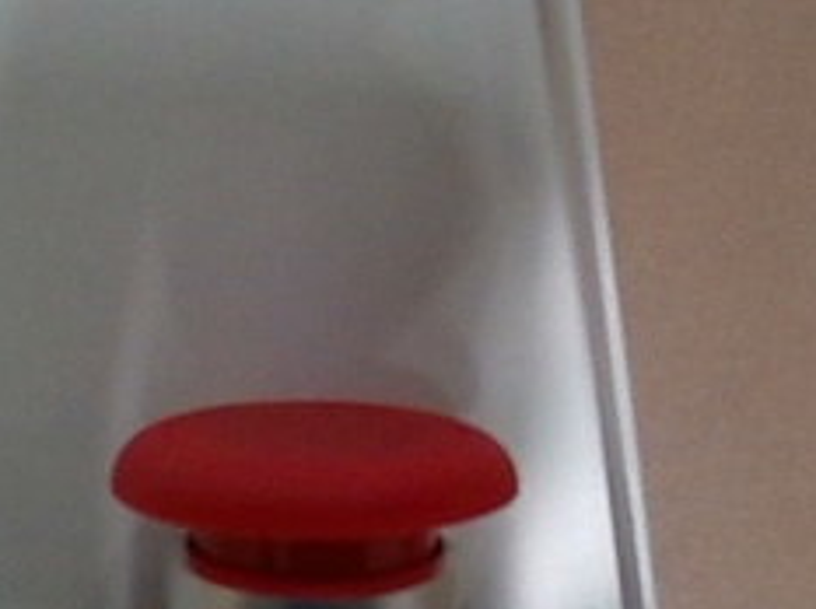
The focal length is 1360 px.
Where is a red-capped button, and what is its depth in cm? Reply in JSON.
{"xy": [302, 495], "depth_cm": 12.8}
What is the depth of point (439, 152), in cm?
17.2
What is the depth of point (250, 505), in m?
0.128
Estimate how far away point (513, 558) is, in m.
0.179
